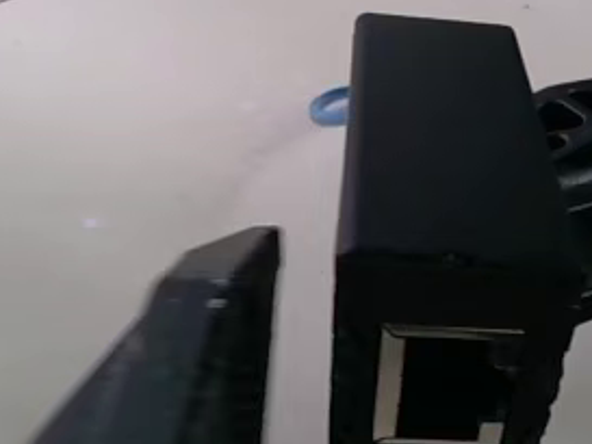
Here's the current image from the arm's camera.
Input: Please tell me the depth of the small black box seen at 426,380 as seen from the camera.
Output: approx. 3.4 inches
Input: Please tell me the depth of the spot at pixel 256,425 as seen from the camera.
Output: approx. 3.8 inches
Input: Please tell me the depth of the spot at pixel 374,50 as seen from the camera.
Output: approx. 4.5 inches
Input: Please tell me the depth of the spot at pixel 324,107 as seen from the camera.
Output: approx. 13.1 inches
